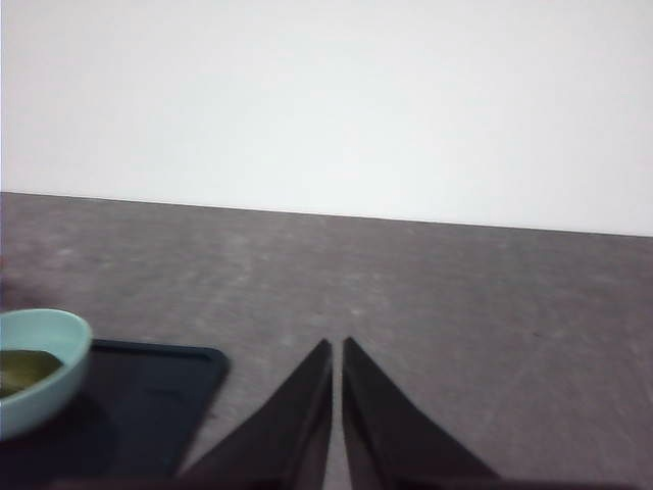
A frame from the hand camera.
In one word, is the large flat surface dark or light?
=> Dark
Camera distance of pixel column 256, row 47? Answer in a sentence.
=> It's roughly 65 centimetres from the lens.
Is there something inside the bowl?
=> Yes, there is something in the bowl.
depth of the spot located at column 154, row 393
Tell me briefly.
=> About 39 centimetres.
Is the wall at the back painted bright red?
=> No, it's white.
